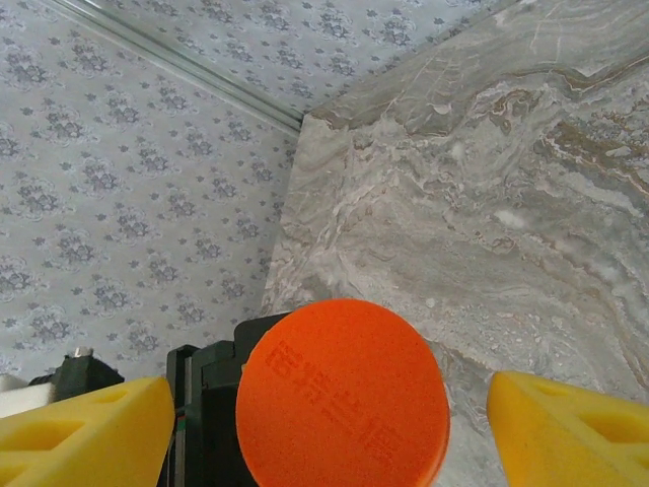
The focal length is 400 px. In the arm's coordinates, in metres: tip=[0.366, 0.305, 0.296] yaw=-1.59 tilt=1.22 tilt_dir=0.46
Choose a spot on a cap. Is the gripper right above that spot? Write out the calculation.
Cap: pixel (343, 391)
Spot straight below the gripper: (330, 393)
Offset right in the image ≈ 0.008 m
Offset up in the image ≈ -0.001 m
Image right, in the arm's axes = (cos(yaw), sin(yaw)) = (cos(-1.59), sin(-1.59)) = (-0.019, -1.000)
Image up, in the arm's axes = (-sin(yaw), cos(yaw)) = (1.000, -0.019)
Move = offset right × image right + offset up × image up = 0.008 × (-0.019, -1.000) + (-0.001) × (1.000, -0.019) = (-0.001, -0.008) m
Goal = tip + move = (0.366, 0.305) + (-0.001, -0.008) = (0.365, 0.297) m
Length of the move = √((-0.001)² + (-0.008)²) = 0.008 m
Lined up (within 0.02 m)? 0.008 < 0.02, so yes
